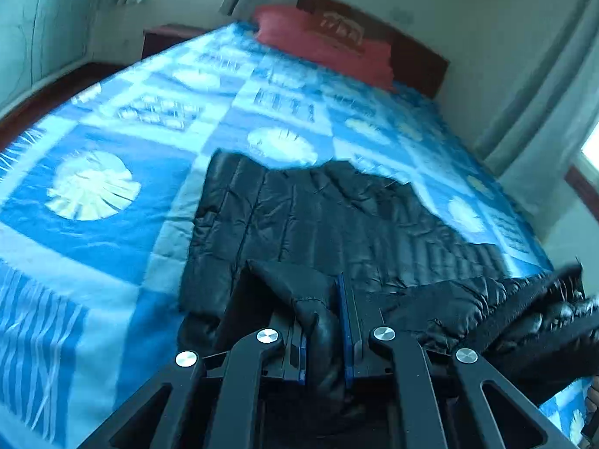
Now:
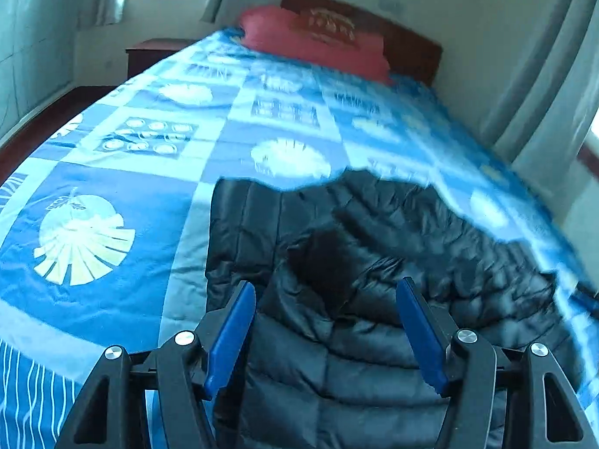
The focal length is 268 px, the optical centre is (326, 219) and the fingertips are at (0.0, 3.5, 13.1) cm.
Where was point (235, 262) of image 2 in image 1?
[219, 213]
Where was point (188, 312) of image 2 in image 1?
[175, 252]
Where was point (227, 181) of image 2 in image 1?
[223, 153]
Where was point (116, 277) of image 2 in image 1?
[119, 218]
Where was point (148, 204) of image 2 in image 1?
[153, 165]
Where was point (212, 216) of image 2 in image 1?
[206, 177]
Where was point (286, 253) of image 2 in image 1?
[261, 214]
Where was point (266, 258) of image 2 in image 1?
[244, 216]
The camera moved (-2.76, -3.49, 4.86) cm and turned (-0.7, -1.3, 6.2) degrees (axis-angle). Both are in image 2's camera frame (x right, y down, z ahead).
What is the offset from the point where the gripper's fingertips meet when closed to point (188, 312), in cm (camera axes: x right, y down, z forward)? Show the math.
In image 1: (175, 252)
Lens distortion: too large to triangulate
Depth by eye ≈ 20.5 cm
Right of the camera ≈ -12.3 cm
Down from the camera ≈ 8.4 cm
Offset = (right, down, depth) - fingertips = (-12.3, 8.4, 20.5) - (0.0, 3.5, 13.1) = (-12.3, 4.9, 7.4) cm
Between the fingers? no
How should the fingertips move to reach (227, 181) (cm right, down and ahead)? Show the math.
In image 1: (223, 153)
Lens distortion: too large to triangulate
Depth by eye ≈ 26.9 cm
Right of the camera ≈ -10.5 cm
Down from the camera ≈ -4.0 cm
Offset = (right, down, depth) - fingertips = (-10.5, -4.0, 26.9) - (0.0, 3.5, 13.1) = (-10.5, -7.5, 13.8) cm
Between the fingers? no
